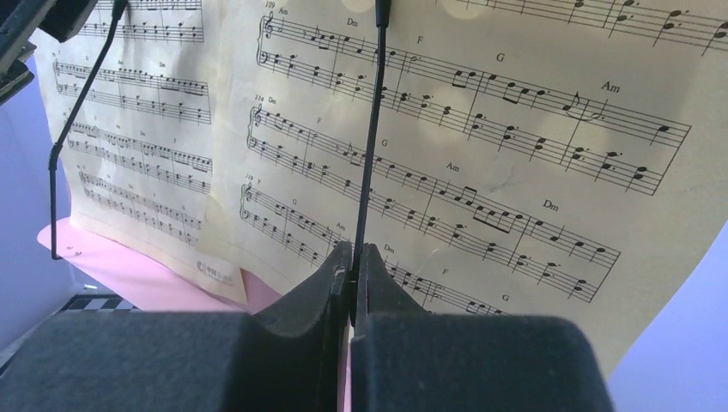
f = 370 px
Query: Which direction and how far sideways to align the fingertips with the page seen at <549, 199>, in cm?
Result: 6.7 right
